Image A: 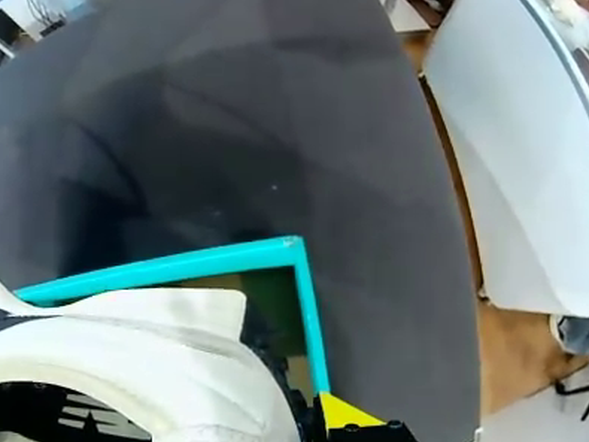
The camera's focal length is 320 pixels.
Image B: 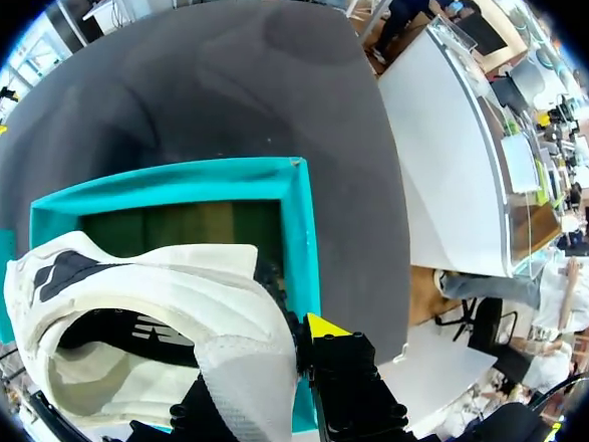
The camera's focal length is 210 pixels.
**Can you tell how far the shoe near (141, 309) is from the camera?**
approx. 2.4 inches

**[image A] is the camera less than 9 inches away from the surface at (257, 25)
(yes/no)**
no

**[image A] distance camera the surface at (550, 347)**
approx. 41.8 inches

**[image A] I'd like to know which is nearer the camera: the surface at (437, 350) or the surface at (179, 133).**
the surface at (437, 350)

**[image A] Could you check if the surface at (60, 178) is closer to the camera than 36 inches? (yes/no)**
yes

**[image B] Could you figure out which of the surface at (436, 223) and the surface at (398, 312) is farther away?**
the surface at (436, 223)

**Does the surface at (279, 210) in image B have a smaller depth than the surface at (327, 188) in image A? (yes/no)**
yes

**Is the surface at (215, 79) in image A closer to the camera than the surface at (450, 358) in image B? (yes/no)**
yes

